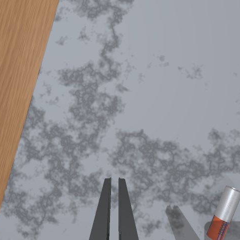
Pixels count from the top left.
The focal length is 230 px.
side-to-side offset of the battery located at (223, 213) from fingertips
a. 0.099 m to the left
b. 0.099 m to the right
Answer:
b
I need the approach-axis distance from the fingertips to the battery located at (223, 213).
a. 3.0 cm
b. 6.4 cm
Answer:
b
